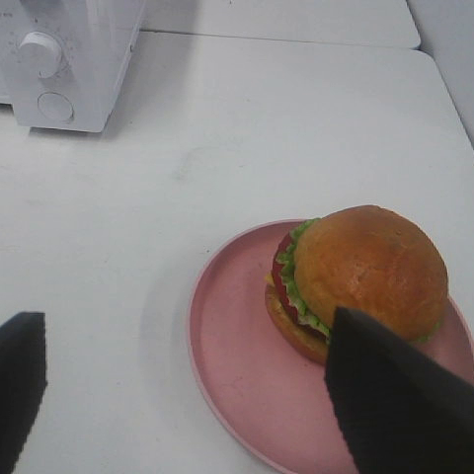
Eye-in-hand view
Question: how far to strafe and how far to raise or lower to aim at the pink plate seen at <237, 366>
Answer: 1.6 inches right, 6.4 inches down

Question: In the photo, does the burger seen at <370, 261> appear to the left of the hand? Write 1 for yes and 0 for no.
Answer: 0

